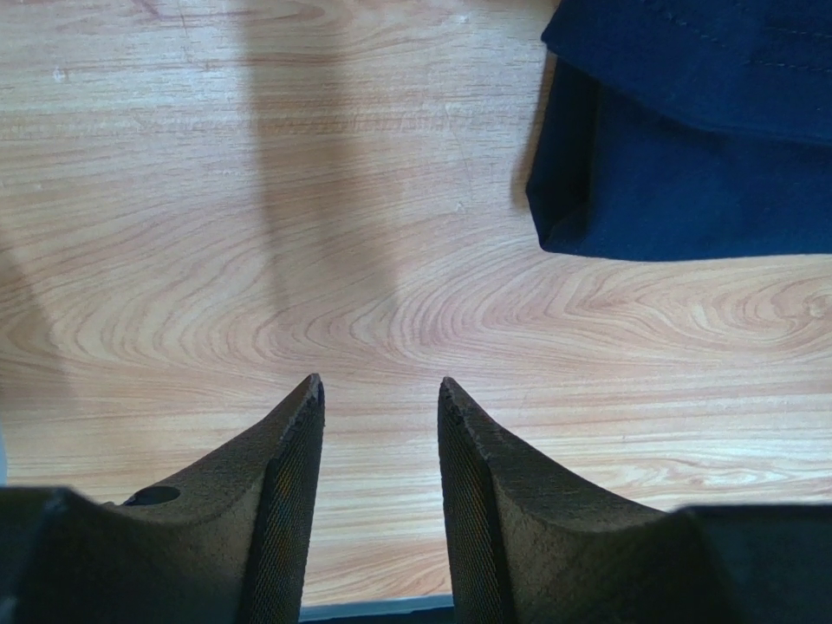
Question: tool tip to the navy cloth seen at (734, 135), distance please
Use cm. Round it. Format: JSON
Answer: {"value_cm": 11}

